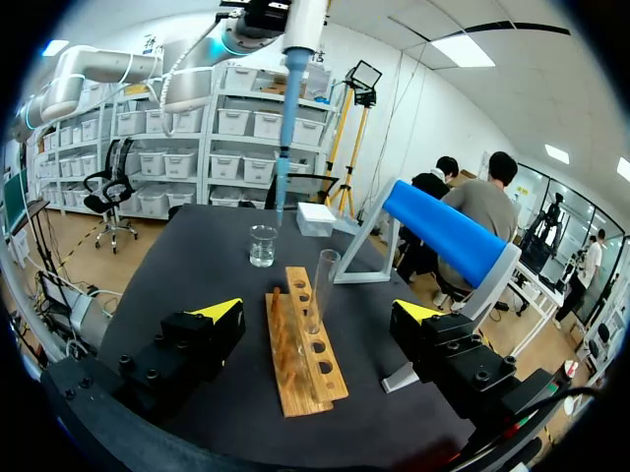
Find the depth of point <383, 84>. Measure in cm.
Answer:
209.2 centimeters
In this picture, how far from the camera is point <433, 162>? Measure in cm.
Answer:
280.3 centimeters
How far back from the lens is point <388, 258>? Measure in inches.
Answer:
19.7 inches
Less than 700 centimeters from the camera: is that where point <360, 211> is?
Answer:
yes
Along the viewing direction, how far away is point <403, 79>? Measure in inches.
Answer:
82.3 inches
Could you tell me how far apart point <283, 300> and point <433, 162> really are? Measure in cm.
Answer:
328.2 centimeters
